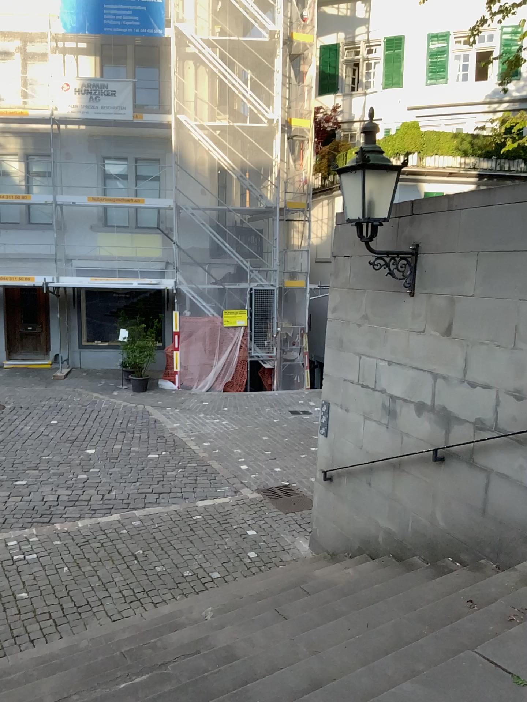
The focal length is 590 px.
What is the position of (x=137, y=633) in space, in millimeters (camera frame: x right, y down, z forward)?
(-851, 1976, 3998)

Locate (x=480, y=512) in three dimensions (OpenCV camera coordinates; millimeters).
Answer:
(1468, 1143, 3957)

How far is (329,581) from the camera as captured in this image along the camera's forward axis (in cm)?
420

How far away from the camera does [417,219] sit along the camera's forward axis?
4578 mm

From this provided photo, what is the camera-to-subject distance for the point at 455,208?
4.15m

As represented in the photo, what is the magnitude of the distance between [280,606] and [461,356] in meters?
2.09

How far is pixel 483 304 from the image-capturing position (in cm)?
393

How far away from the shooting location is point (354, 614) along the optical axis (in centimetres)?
325

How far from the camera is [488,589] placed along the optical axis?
3262mm

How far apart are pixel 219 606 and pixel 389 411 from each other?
2046mm

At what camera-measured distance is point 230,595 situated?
453 cm

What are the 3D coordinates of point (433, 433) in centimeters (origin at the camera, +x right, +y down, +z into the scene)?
(128, 67, 440)

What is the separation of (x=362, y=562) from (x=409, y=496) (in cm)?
64

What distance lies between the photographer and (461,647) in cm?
239

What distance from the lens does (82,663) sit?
3568mm
